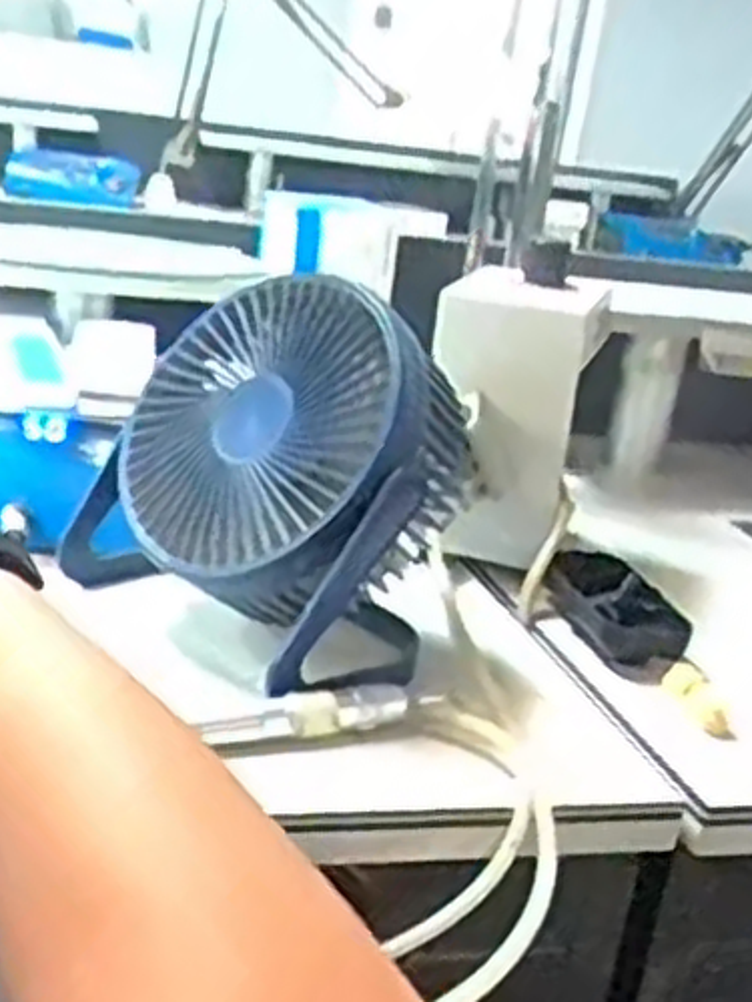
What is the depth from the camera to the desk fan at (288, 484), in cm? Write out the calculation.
Edges: (438, 368), (264, 689)
True span across the view ≈ 18.5 cm
Apparent span = sqrt((438 - 264)^2 + (689 - 368)^2) = 365 px
Focal length ≈ 1260 px
Depth = focal length * true span / apparent span = 1260 * 18.5 / 365 = 63.9 cm
